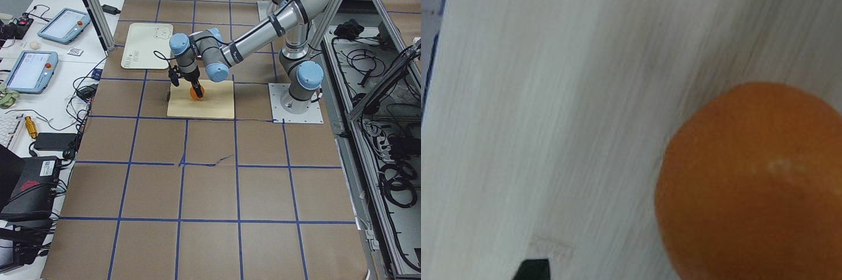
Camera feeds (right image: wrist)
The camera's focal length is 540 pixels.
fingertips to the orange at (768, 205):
3.3 cm
